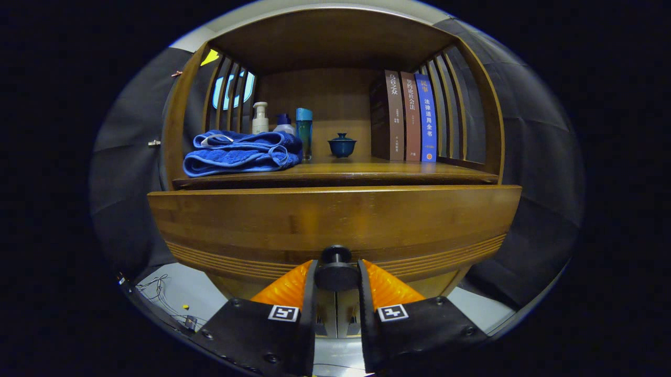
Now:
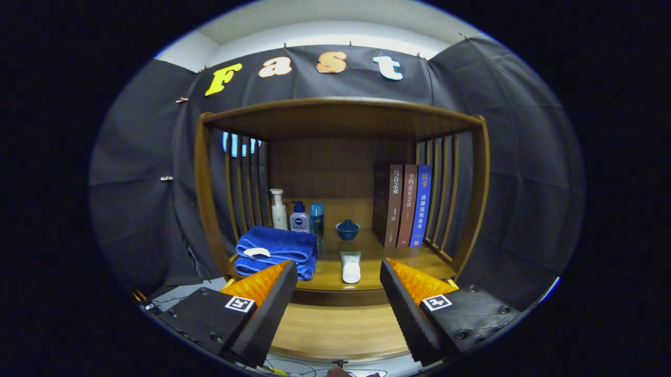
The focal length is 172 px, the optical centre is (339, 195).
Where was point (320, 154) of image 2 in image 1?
[311, 81]
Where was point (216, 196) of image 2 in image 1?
hidden
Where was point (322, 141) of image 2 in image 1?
[313, 70]
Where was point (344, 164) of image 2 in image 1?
[336, 88]
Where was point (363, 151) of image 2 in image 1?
[355, 77]
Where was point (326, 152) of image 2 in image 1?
[317, 79]
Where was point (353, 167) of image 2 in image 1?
[346, 91]
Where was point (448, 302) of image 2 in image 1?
on the gripper
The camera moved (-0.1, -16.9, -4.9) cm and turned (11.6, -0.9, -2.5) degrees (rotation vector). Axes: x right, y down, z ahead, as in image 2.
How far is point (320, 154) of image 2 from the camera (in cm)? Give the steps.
Match in image 1: (311, 81)
Lens distortion: too large to triangulate
Depth by eye ≈ 55.0 cm
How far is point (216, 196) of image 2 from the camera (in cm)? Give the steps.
Match in image 1: hidden, so can't triangulate
Depth by eye ≈ 88.4 cm
